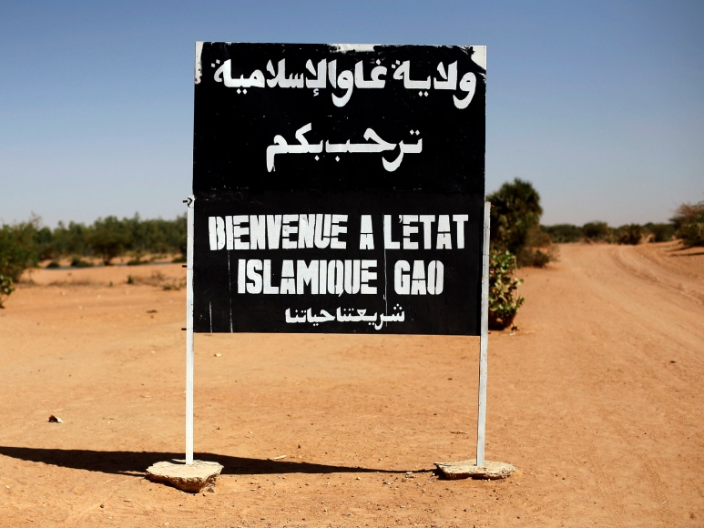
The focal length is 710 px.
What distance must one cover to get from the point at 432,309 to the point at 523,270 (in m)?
26.6

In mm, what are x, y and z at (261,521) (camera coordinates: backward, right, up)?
(-5677, -731, -2083)

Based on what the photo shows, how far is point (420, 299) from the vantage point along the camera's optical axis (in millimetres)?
6775

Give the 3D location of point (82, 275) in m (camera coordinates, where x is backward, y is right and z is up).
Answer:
(-39.40, -15.41, -0.65)

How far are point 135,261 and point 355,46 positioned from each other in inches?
1824

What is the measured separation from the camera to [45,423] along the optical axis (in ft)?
28.0

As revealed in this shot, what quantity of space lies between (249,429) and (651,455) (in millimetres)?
4471

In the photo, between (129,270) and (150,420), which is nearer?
(150,420)

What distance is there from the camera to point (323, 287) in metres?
6.73

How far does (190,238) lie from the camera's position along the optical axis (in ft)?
21.1

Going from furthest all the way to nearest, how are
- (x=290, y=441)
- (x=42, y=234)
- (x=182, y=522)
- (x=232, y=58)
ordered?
(x=42, y=234)
(x=290, y=441)
(x=232, y=58)
(x=182, y=522)

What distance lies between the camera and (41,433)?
26.5ft

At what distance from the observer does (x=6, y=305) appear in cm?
2298

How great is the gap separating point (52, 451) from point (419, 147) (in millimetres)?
4980

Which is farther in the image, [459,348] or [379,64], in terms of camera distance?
[459,348]

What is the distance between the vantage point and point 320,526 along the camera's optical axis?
5.58 m

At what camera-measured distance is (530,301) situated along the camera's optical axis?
69.3 ft

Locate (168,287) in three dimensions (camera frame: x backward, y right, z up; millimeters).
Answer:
(-28454, -7534, -950)

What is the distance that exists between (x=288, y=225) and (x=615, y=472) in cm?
398

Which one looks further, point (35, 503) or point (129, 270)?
point (129, 270)

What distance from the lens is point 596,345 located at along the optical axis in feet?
47.7

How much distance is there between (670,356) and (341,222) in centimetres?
888

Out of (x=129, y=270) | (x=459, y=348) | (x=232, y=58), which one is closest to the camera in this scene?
(x=232, y=58)
